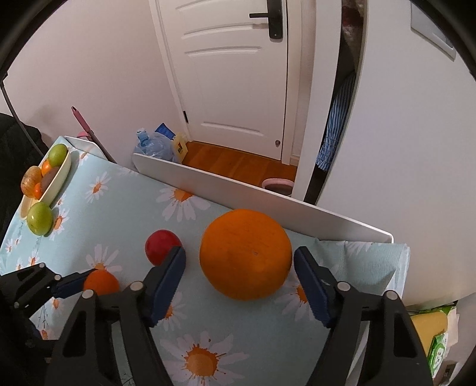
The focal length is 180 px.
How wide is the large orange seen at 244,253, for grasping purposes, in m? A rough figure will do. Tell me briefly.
The large orange seen at 244,253 is approximately 0.06m in width.
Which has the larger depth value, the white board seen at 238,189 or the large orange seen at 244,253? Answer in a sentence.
Out of the white board seen at 238,189 and the large orange seen at 244,253, the one further from the camera is the white board.
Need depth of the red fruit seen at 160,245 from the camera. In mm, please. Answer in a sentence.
The z-distance from the camera to the red fruit seen at 160,245 is 126mm.
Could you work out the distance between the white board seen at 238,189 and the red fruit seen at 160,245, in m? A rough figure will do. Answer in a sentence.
The straight-line distance between the white board seen at 238,189 and the red fruit seen at 160,245 is 0.07m.
